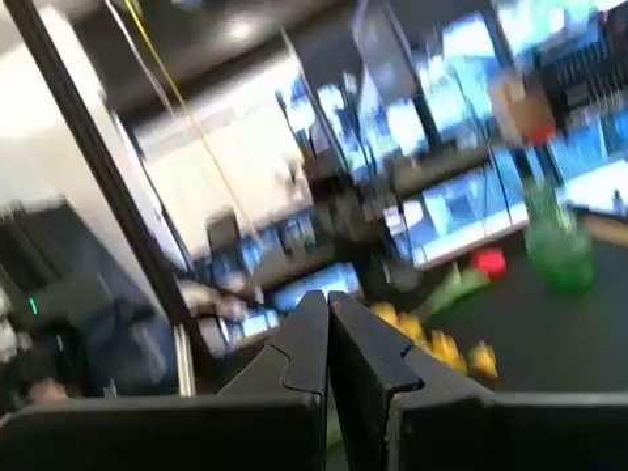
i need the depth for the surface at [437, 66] 3.37 metres, roughly.
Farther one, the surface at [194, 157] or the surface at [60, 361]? Looks like the surface at [194, 157].
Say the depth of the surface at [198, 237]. That's 3.30 metres.
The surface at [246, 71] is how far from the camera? 3.08 metres or so.
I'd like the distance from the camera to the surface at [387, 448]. 0.06 metres, roughly.
